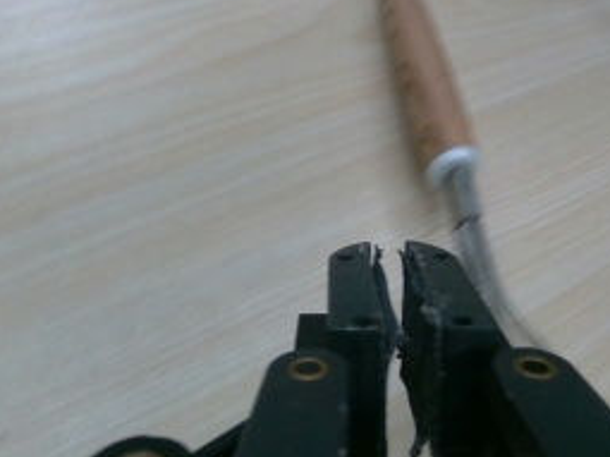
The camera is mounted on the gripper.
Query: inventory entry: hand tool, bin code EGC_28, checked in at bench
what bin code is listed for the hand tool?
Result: EGC_28
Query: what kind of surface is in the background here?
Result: it's a pale surface with a light wood-grain look.
Query: How far is pixel (x=3, y=254) from me, looking through this camera?
Result: 162 mm
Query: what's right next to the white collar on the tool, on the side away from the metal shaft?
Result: the brown wooden handle is right next to the white collar.
Query: What distance separates pixel (x=599, y=295) from the camera?
Result: 180 mm
Query: Pixel (x=238, y=82) or pixel (x=515, y=362): which one is nearer the camera?
Result: pixel (x=515, y=362)
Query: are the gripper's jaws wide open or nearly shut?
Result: nearly shut
Query: Are the camera and the handle located at (x=424, y=80) separated by more than 470 mm?
Result: no
